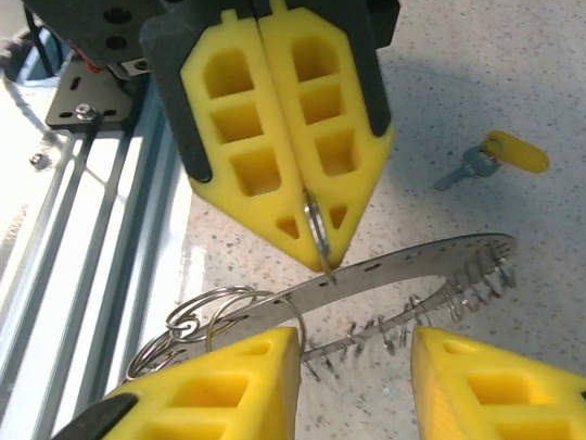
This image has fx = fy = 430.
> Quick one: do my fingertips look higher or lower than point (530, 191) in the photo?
lower
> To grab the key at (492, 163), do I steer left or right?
right
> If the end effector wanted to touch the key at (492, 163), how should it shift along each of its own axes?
right by 0.103 m; down by 0.048 m; forward by 0.222 m
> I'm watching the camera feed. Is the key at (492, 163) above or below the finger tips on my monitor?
above
